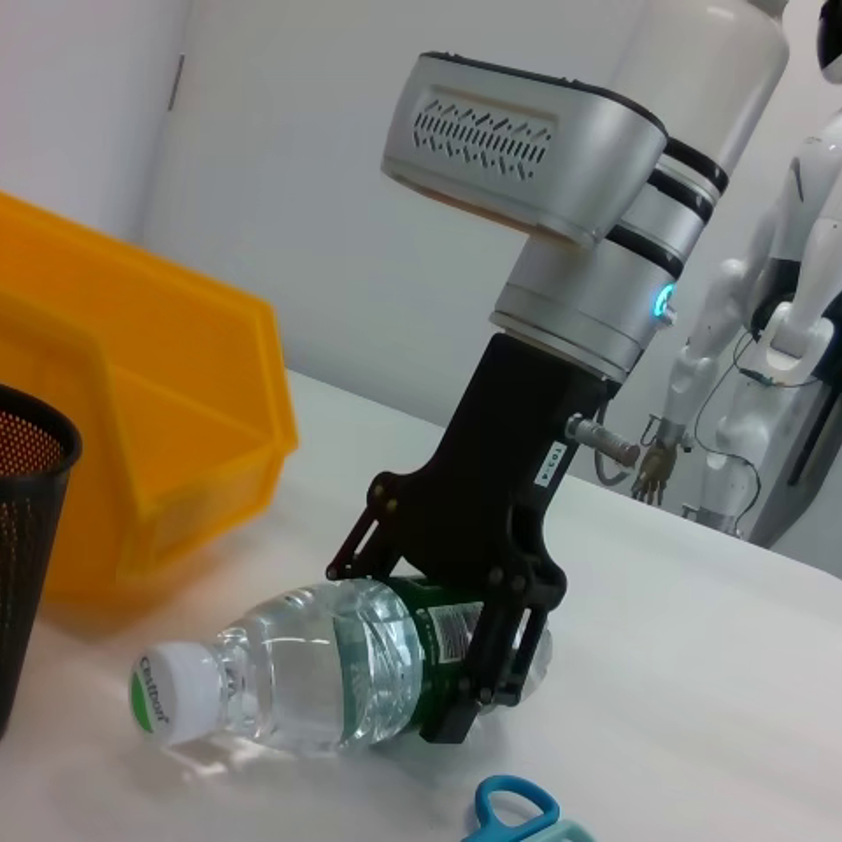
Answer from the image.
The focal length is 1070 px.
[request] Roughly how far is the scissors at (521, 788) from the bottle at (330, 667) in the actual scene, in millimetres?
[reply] around 104 mm
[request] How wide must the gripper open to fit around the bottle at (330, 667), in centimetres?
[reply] around 6 cm
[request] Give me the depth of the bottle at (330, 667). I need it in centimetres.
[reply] around 35 cm
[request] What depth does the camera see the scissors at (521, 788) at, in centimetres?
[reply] around 40 cm
